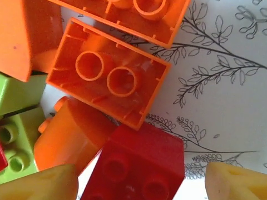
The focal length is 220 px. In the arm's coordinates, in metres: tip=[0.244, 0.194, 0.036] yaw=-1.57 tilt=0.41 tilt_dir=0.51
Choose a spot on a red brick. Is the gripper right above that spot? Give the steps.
Red brick: pixel (134, 176)
Where the gripper would land: (141, 173)
Error right in the image ≈ 0.000 m
Error up in the image ≈ 0.004 m
Image right, in the arm's axes = (cos(yaw), sin(yaw)) = (cos(-1.57), sin(-1.57)) = (0.001, -1.000)
Image up, in the arm's axes = (-sin(yaw), cos(yaw)) = (1.000, 0.001)
Move = error right × image right + error up × image up = 0.000 × (0.001, -1.000) + 0.004 × (1.000, 0.001) = (0.004, 0.000) m
New position = tip + move = (0.244, 0.194) + (0.004, 0.000) = (0.248, 0.194) m
Length of the move = √(0.004² + 0.000²) = 0.004 m
Lined up (within 0.02 m)? 0.004 < 0.02, so yes
